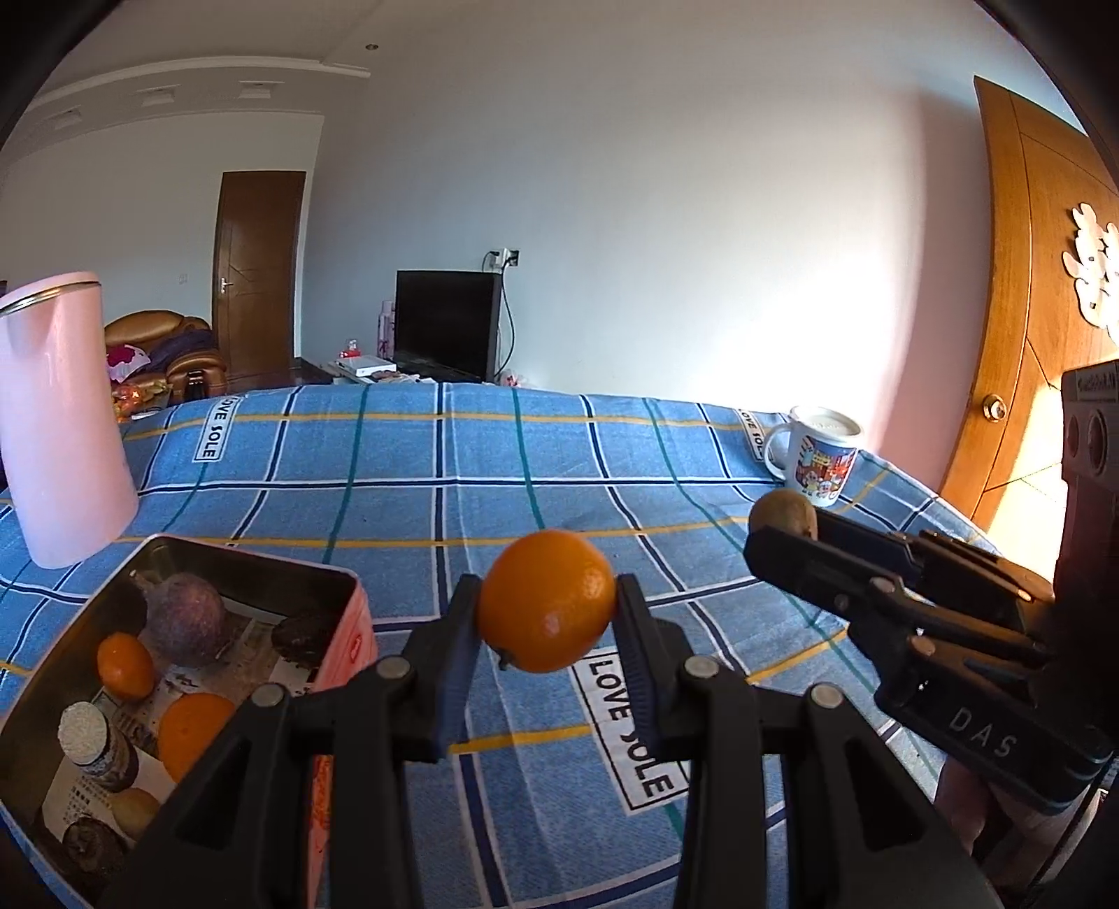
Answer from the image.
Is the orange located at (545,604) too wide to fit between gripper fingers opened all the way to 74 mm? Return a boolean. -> false
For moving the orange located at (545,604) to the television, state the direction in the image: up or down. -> up
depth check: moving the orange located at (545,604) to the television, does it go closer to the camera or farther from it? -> farther
